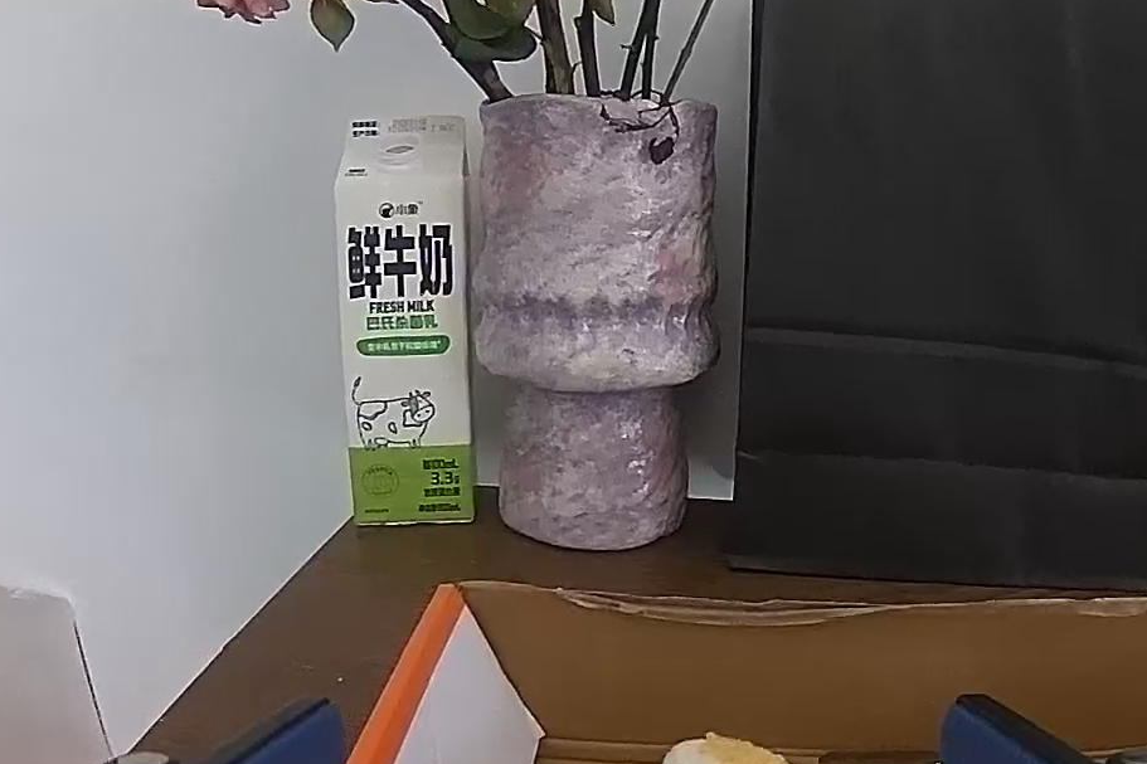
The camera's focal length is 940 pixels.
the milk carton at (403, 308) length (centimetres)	23
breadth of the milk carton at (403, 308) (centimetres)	7
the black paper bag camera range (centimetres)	45
